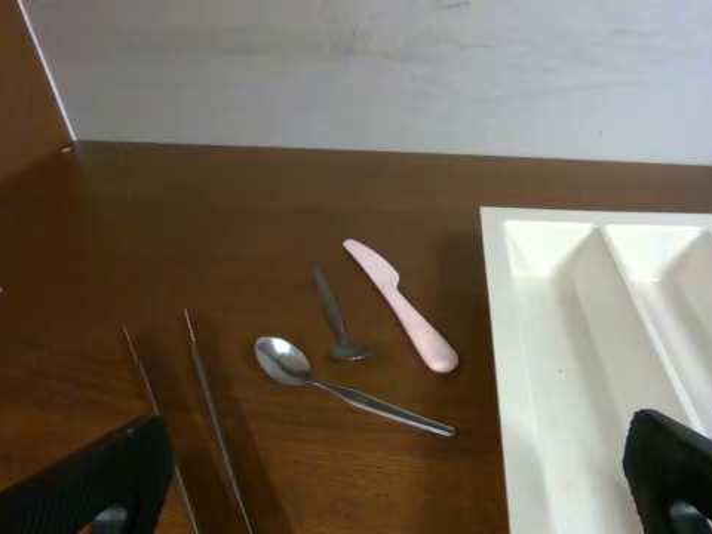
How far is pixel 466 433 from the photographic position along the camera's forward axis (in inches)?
10.87

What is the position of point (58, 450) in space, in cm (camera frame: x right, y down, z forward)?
(-17.1, 10.6, 29.3)

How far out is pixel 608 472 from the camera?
252 millimetres

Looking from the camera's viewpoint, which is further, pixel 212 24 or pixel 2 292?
pixel 212 24

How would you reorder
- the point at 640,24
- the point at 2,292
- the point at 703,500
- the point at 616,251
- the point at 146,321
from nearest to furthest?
1. the point at 703,500
2. the point at 616,251
3. the point at 146,321
4. the point at 2,292
5. the point at 640,24

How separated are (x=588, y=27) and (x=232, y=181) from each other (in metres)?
0.426

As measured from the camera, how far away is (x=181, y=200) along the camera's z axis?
54.1 cm

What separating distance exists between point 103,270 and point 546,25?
0.501 m

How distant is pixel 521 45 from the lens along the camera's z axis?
1.681 ft

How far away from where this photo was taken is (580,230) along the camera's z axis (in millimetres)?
359

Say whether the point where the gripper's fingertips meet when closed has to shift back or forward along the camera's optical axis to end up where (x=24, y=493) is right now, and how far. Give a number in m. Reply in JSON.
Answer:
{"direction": "back", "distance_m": 0.027}

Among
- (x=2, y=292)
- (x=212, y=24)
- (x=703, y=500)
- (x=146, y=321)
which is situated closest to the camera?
(x=703, y=500)

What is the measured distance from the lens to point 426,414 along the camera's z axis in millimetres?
290

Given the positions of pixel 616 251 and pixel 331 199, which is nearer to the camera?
pixel 616 251

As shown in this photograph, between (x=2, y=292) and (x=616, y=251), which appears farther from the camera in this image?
(x=2, y=292)

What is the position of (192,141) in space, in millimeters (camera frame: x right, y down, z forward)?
(-220, -170, 677)

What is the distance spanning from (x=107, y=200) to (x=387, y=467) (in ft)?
1.462

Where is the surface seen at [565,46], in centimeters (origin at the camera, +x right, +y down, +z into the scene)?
(22.9, -24.0, 50.2)

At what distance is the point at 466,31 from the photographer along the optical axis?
519 mm

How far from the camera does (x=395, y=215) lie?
484 mm

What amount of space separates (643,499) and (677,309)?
1.072 ft

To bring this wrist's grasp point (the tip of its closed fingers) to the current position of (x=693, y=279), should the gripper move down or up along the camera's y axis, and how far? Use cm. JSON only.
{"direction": "up", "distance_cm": 2.4}

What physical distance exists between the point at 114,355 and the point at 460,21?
46.4 centimetres

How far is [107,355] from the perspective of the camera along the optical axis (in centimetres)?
35.5

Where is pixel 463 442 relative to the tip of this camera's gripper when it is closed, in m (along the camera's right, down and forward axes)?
(0.054, 0.067, 0.177)

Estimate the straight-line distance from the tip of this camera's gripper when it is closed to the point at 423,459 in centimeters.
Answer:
18.8

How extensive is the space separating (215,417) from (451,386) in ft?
0.483
